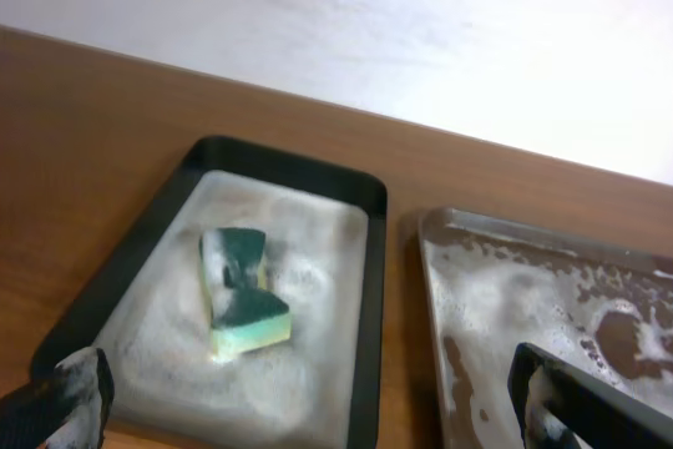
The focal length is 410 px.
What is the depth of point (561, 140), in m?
0.59
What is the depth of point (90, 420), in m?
0.09
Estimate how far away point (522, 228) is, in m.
0.43
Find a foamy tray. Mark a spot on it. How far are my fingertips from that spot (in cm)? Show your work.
Where the fingertips would meet: pixel (309, 369), depth ~ 9.5 cm
Foamy tray: pixel (289, 397), depth ~ 26.1 cm
Ahead = object depth - fingertip depth = 26.1 - 9.5 = 16.6 cm
Right of the fingertips ~ -1.4 cm
Down from the fingertips ~ 7.7 cm
Straight-line distance = sqrt(ahead**2 + right**2 + down**2) = sqrt(16.6**2 + (-1.4)**2 + 7.7**2) = 18.4 cm
